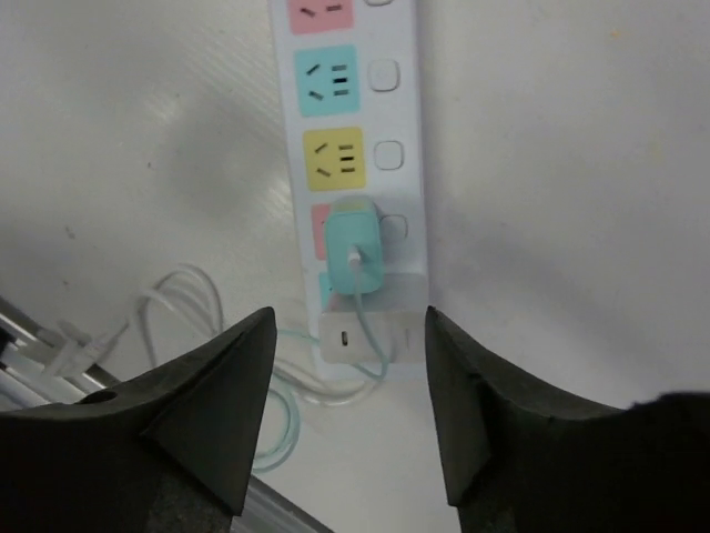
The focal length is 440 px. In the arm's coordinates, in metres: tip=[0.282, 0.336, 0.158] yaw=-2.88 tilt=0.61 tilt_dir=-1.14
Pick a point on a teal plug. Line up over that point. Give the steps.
Teal plug: at (353, 221)
Going straight down, the gripper lands at: (372, 263)
Offset right in the picture ≈ -0.009 m
Offset up in the picture ≈ 0.021 m
Picture right, in the arm's axes = (cos(yaw), sin(yaw)) = (cos(-2.88), sin(-2.88)) = (-0.966, -0.259)
Picture up, in the arm's axes = (-sin(yaw), cos(yaw)) = (0.259, -0.966)
Move = offset right * picture right + offset up * picture up = -0.009 * (-0.966, -0.259) + 0.021 * (0.259, -0.966) = (0.014, -0.018) m
New position = tip + move = (0.282, 0.336) + (0.014, -0.018) = (0.296, 0.318) m
Length of the move = sqrt(0.014^2 + (-0.018)^2) = 0.023 m
Lined up before the move (within 0.02 m)? 0.023 >= 0.02, so no
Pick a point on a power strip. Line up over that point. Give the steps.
Power strip: at (346, 52)
Going straight down, the gripper lands at: (372, 263)
Offset right in the picture ≈ -0.018 m
Offset up in the picture ≈ 0.104 m
Picture right, in the arm's axes = (cos(yaw), sin(yaw)) = (cos(-2.88), sin(-2.88)) = (-0.966, -0.259)
Picture up, in the arm's axes = (-sin(yaw), cos(yaw)) = (0.259, -0.966)
Move = offset right * picture right + offset up * picture up = -0.018 * (-0.966, -0.259) + 0.104 * (0.259, -0.966) = (0.044, -0.096) m
New position = tip + move = (0.282, 0.336) + (0.044, -0.096) = (0.326, 0.240) m
Length of the move = sqrt(0.044^2 + (-0.096)^2) = 0.106 m
Lined up before the move (within 0.02 m)? 0.106 >= 0.02, so no
